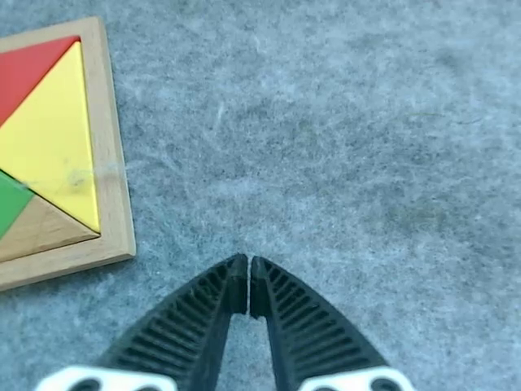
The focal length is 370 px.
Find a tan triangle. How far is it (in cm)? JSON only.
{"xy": [42, 228], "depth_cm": 14.7}
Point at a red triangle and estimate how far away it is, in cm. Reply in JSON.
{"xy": [24, 67], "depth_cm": 17.0}
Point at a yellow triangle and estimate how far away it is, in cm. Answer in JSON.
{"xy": [45, 150], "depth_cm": 15.7}
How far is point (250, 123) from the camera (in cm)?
16.3
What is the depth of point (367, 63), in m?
0.17
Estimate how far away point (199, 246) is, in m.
0.15
